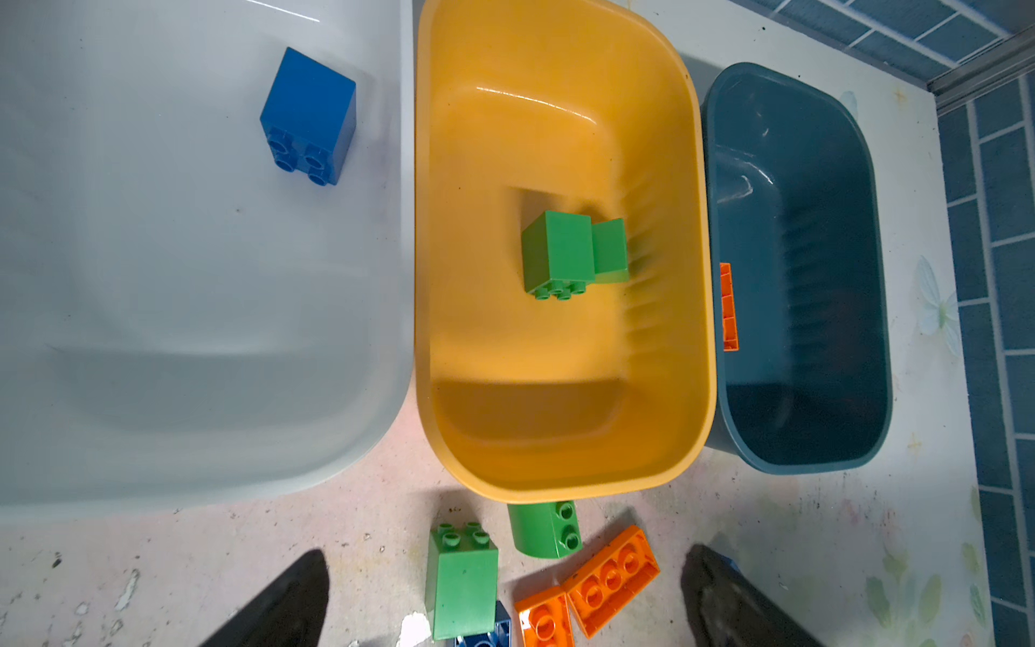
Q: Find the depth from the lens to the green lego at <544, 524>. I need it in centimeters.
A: 20.3 centimeters.
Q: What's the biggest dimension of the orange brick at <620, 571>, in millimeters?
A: 65 millimeters.
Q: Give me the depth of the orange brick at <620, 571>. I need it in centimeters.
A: 23.4 centimeters.
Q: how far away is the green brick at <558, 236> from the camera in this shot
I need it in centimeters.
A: 20.8 centimeters.
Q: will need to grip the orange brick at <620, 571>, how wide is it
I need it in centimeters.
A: 3.6 centimeters.
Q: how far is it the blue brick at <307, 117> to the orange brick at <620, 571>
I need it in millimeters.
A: 295 millimeters.
